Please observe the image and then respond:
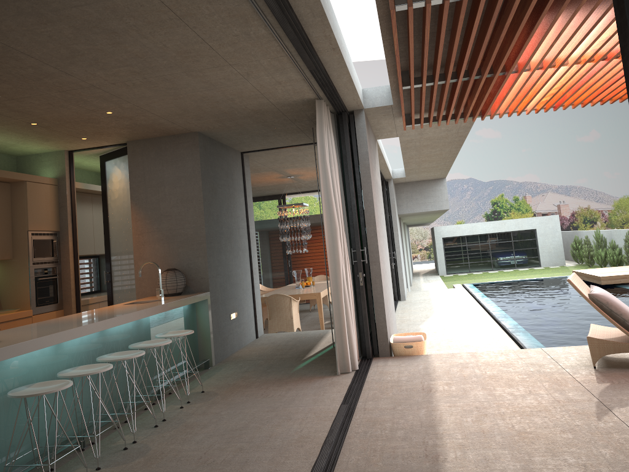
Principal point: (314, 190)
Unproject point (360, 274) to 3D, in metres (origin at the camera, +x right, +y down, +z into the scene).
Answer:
(0.54, 0.98, 6.31)

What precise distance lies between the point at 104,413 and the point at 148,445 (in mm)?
840

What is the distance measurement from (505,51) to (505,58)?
83 mm

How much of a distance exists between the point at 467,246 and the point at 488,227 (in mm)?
1582

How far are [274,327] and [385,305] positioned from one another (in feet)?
11.9

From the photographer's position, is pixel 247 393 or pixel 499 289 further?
pixel 499 289

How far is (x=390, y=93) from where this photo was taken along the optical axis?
21.6 feet

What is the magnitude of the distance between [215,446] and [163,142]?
4.25 metres

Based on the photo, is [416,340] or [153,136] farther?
[153,136]

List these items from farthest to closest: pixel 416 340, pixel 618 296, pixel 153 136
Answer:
pixel 618 296
pixel 153 136
pixel 416 340

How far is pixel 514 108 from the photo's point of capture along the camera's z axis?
6565mm

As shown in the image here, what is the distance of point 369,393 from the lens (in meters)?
4.90

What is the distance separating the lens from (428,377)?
17.2ft

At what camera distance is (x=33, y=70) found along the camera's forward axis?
4350mm

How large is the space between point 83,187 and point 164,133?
72.7 inches

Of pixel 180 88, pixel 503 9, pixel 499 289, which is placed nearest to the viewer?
pixel 503 9

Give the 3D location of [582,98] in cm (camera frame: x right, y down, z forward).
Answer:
(319, -110, 647)

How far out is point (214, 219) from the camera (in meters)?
7.26

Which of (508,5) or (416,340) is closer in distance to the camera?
(508,5)

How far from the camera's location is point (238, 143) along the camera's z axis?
802 cm

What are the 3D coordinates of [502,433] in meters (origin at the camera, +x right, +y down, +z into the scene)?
(1.26, 1.63, 3.64)

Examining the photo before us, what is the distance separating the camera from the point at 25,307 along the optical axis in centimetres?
659

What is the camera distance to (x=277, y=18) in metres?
3.70
